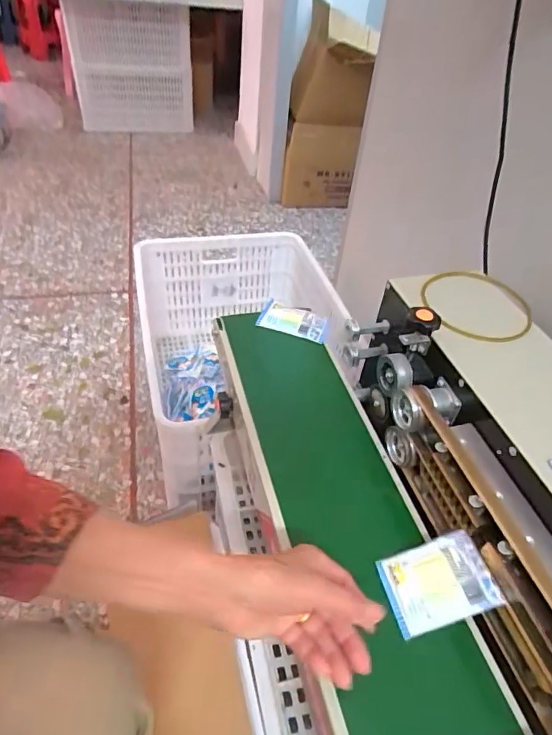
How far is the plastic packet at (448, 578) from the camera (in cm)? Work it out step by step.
Endpoints: (388, 603), (486, 565)
Actual span ≈ 9.4 cm
Span in the image = √((486 - 388)² + (603 - 565)²) = 105 px
Focal length ≈ 470 px
Depth = focal length × actual span / span in the image = 470 × 9.4 / 105 = 42.1 cm
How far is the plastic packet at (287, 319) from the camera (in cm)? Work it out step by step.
Endpoints: (260, 313), (325, 331)
Actual span ≈ 10.1 cm
Span in the image = √((325 - 260)² + (331 - 313)²) = 67 px
Depth = focal length × actual span / span in the image = 470 × 10.1 / 67 = 70.9 cm
